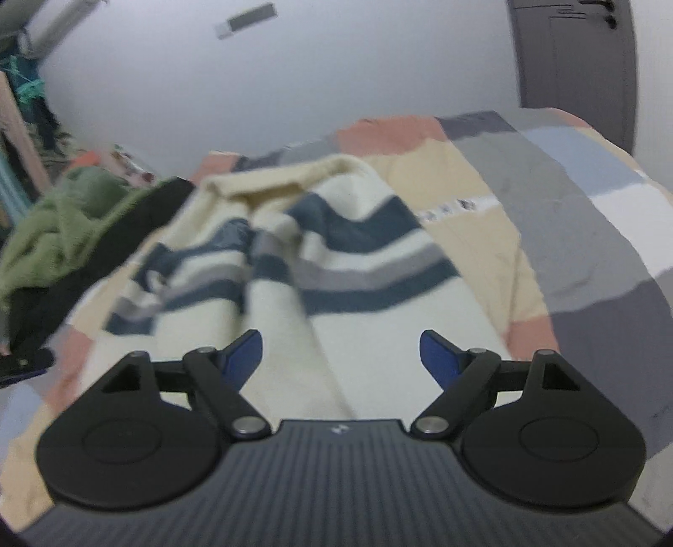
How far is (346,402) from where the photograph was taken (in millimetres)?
232

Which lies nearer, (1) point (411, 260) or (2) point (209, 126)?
(1) point (411, 260)

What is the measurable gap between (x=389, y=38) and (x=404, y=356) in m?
1.553

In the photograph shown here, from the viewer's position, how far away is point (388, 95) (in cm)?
146.2

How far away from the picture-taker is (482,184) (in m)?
0.424

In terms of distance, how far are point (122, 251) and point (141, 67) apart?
4.856ft

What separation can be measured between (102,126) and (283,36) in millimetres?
1317

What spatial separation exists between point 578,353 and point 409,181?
0.361 m

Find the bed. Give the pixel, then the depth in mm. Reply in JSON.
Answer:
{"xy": [568, 235], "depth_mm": 304}

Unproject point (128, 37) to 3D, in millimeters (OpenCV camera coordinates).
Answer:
(-1237, -1280, 1143)

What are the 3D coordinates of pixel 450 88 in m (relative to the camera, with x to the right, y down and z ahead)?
(0.580, -0.895, 1.406)

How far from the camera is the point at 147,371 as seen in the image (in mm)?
70

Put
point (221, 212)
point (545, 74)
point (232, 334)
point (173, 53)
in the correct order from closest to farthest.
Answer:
1. point (232, 334)
2. point (221, 212)
3. point (545, 74)
4. point (173, 53)

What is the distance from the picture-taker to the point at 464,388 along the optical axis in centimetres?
6.9

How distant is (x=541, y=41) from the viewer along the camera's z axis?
91.7cm

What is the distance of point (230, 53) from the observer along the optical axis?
1.307 meters

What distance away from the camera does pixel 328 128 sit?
5.243 ft

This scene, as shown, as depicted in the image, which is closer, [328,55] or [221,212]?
[221,212]
